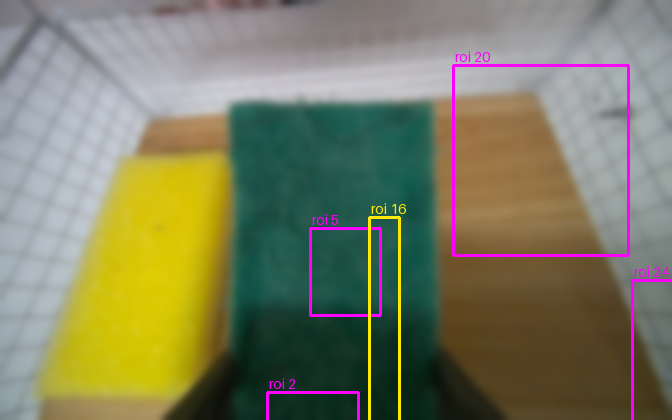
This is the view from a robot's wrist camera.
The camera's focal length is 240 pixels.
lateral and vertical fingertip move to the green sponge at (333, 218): 0.0 cm to the right; 5.1 cm up
